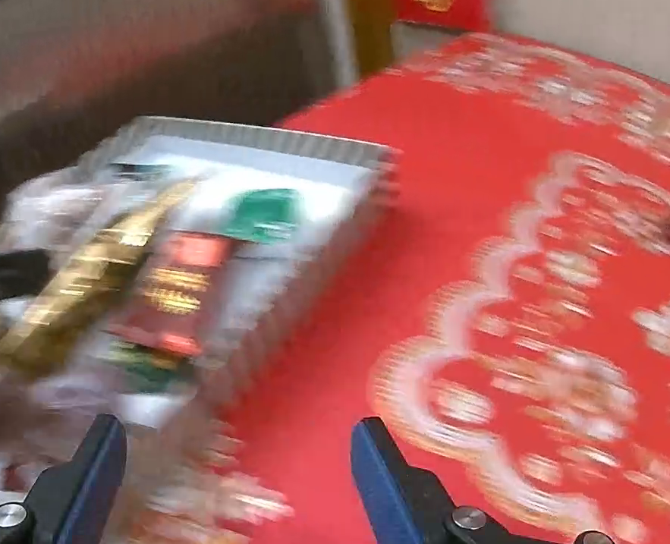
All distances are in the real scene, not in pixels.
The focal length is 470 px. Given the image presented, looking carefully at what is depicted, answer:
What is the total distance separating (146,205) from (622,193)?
12.67 inches

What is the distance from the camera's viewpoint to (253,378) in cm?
20.4

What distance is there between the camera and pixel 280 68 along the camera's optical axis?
64.6 centimetres

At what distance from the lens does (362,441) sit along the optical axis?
0.353 feet

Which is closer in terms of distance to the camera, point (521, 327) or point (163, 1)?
point (521, 327)

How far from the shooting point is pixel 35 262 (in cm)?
15.2

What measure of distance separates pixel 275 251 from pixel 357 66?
0.56m

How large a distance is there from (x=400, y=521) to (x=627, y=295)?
214 mm

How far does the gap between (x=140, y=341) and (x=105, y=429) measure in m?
0.12

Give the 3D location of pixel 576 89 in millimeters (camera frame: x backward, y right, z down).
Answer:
(-429, 268, -197)

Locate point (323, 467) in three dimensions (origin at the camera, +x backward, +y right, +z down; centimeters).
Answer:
(-17.4, -0.2, 7.7)

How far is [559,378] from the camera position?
0.637 feet

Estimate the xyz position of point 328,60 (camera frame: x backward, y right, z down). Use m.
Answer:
(-0.713, 0.003, -0.346)

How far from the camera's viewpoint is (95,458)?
83 mm

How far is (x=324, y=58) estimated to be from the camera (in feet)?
2.32

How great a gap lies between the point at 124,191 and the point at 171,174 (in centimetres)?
7.4

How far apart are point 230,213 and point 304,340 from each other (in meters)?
0.09

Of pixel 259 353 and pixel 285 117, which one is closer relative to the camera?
pixel 259 353

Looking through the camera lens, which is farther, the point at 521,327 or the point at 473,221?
the point at 473,221

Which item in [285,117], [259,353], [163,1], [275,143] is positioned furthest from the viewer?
[285,117]

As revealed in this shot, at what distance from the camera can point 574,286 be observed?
233 mm

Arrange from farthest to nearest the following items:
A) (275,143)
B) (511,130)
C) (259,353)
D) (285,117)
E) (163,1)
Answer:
(285,117), (163,1), (511,130), (275,143), (259,353)

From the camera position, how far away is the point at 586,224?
0.27 m
